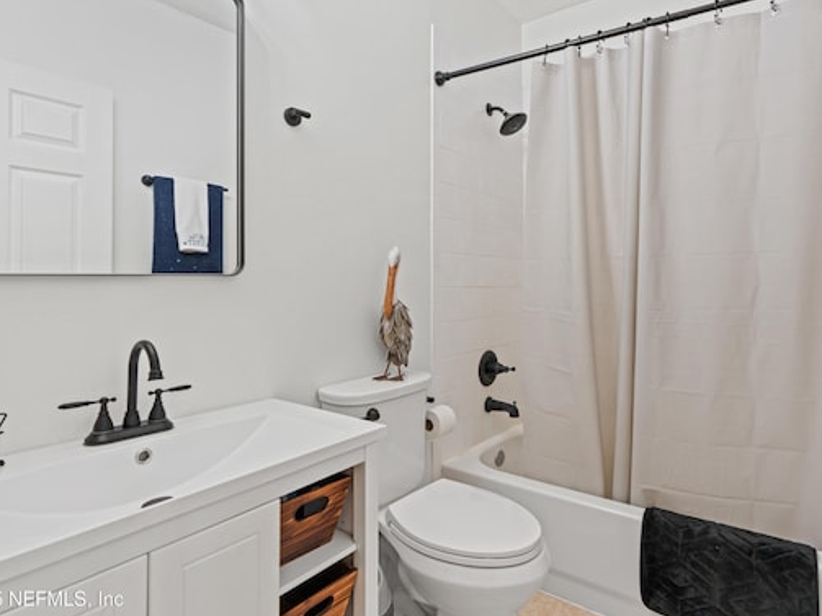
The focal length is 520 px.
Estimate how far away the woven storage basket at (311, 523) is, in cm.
104.8
